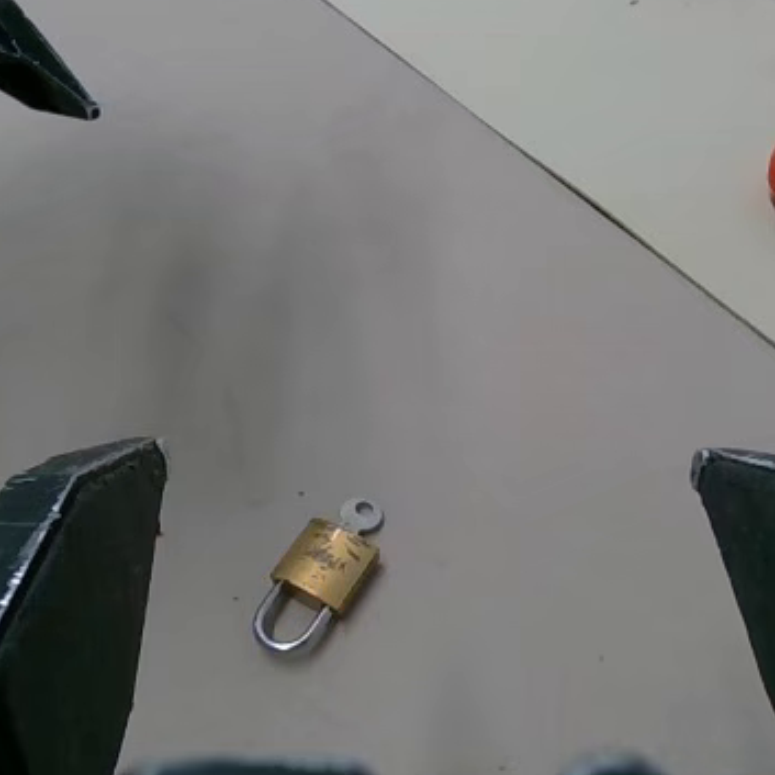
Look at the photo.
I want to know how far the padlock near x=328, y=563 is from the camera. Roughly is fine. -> Its depth is about 25 centimetres.
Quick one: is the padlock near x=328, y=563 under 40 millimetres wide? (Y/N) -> Y.
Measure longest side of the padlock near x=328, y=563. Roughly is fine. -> Maybe 4 centimetres.
